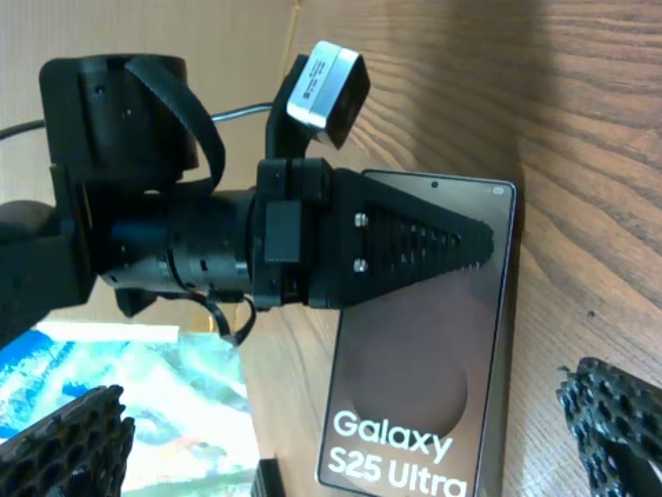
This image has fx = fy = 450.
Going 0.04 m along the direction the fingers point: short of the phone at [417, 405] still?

Yes

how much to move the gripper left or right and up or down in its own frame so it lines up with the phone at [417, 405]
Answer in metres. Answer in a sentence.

The alignment correction needed for the phone at [417, 405] in the gripper's frame is 0.043 m to the right and 0.089 m down.

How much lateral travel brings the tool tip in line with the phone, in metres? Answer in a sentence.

The left-right offset of the phone with respect to the end effector is 0.043 m to the right.

